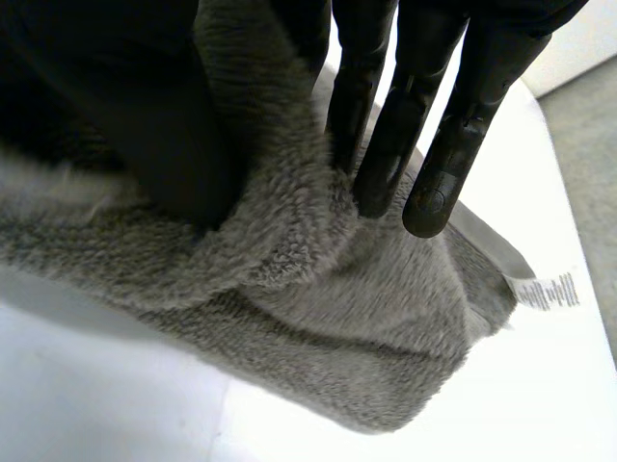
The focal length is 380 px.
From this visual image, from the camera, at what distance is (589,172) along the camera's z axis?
642mm

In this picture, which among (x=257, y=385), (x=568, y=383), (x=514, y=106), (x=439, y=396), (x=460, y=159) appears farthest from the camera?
(x=514, y=106)

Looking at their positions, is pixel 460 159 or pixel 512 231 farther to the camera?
pixel 512 231

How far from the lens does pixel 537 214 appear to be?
0.502 metres

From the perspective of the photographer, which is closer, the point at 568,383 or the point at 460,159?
the point at 460,159

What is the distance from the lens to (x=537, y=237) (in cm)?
46.8

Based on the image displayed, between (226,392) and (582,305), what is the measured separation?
0.523 meters

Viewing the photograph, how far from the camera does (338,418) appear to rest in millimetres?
187

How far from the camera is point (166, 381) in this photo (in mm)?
146

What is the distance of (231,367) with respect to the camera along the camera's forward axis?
163 millimetres

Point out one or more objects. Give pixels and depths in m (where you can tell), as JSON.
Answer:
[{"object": "towel", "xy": [366, 328]}, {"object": "white label", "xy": [545, 292], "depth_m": 0.263}]

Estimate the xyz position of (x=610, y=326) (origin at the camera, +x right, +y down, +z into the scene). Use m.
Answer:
(0.422, 0.137, 0.520)

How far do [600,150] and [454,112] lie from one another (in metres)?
0.711

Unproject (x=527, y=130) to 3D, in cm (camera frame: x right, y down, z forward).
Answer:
(37.2, -16.3, 62.9)

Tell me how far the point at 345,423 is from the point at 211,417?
0.236 feet

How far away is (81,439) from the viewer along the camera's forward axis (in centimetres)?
12.4

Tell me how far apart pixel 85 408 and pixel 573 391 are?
1.419 feet

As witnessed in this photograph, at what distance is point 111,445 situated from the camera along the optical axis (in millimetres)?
128
